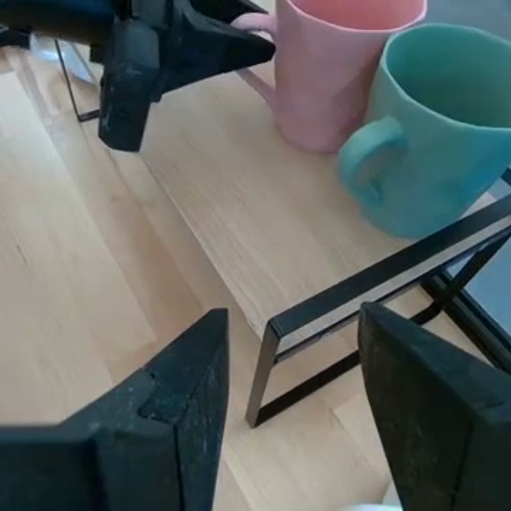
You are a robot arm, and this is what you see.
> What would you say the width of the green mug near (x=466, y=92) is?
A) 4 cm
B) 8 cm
B
